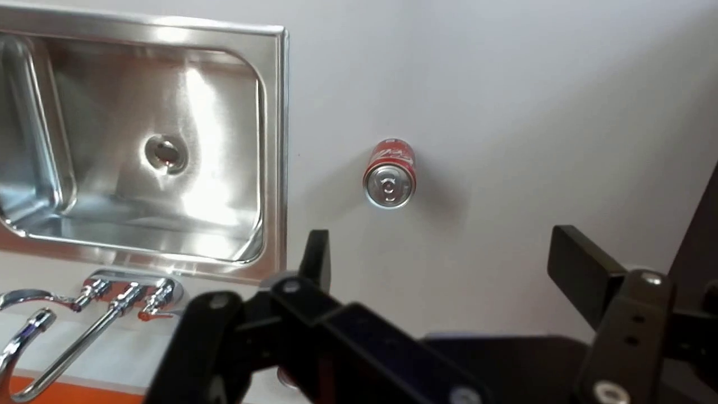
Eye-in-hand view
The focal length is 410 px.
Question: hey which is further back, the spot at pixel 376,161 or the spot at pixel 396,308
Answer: spot at pixel 396,308

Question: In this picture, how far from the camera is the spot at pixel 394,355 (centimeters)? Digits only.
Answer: 8.2

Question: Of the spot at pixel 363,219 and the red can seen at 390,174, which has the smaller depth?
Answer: red can seen at 390,174

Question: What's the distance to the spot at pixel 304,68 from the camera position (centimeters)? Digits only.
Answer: 49.7

